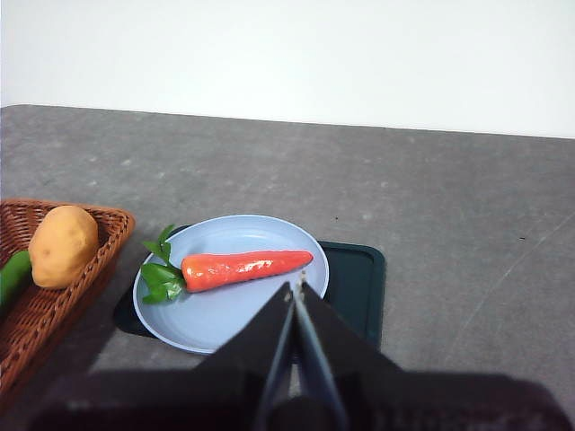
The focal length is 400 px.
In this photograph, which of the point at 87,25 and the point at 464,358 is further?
the point at 87,25

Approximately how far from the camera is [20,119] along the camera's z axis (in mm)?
857

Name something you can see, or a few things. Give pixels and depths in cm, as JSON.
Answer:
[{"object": "plate", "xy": [225, 323], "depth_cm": 40.2}]

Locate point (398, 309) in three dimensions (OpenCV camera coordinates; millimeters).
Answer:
(107, 98, 419)

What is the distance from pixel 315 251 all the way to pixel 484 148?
0.406 m

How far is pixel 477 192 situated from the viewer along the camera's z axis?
581 mm

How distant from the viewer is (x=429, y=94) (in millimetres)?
715

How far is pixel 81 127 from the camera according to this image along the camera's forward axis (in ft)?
2.673

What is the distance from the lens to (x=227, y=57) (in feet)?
2.501

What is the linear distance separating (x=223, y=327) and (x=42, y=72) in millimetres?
785

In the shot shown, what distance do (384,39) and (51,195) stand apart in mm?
587

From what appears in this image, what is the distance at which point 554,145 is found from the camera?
0.683 m

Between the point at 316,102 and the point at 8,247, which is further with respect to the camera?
the point at 316,102

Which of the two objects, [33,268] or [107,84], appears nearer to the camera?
[33,268]

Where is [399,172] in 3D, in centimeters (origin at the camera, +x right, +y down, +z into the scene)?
(16.4, -6.5, 63.3)

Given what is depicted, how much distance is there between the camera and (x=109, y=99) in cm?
87.3

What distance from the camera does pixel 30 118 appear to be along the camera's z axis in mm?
864

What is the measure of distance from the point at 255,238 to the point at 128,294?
0.153m
